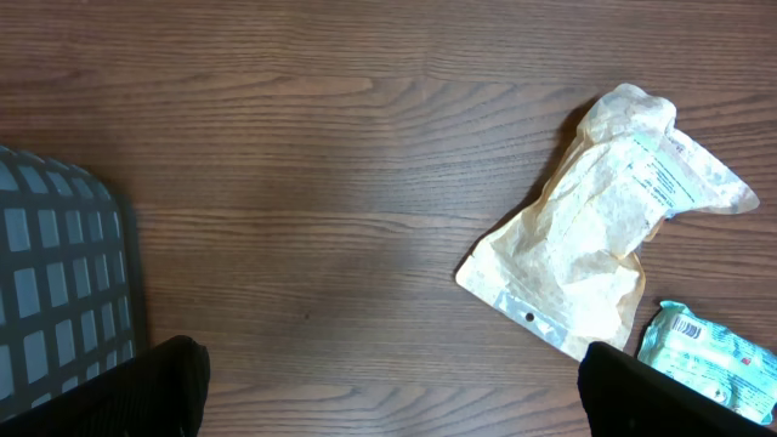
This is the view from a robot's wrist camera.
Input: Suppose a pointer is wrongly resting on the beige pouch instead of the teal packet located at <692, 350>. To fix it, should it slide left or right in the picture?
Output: right
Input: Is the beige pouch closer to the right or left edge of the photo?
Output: right
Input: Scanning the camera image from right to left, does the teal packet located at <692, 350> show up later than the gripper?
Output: no
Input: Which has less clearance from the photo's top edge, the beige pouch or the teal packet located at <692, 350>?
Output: the beige pouch
